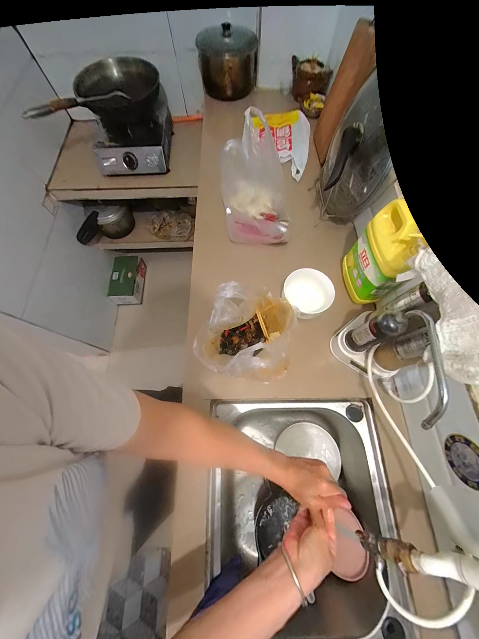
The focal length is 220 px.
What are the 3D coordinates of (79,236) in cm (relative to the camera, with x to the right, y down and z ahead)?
(-81.3, -42.4, 112.2)

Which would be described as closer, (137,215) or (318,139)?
(318,139)

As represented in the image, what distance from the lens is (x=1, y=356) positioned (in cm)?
14.2

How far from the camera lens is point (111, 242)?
1.302 m

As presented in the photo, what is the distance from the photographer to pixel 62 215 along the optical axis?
1.013 metres

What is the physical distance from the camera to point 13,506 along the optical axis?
142 mm

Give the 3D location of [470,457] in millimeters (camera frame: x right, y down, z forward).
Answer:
(372, 222, 355)

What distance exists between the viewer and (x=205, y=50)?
75.4 centimetres

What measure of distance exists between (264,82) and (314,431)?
123.9cm

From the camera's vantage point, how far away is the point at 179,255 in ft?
5.732

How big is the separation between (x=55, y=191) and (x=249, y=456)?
4.265ft

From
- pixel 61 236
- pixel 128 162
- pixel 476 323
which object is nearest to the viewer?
pixel 476 323

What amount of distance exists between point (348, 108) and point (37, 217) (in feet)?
4.068

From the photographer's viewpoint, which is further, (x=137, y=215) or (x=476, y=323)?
(x=137, y=215)

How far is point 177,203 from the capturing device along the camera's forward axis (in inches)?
49.25

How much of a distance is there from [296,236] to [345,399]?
0.472m

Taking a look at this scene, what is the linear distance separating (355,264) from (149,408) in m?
0.536

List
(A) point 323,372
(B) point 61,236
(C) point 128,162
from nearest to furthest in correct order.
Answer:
(A) point 323,372, (C) point 128,162, (B) point 61,236

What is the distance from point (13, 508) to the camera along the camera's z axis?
142 mm

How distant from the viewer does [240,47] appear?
74.9cm

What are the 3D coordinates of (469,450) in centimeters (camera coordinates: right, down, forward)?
(37.4, 21.2, 35.8)

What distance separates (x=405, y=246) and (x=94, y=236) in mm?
1367
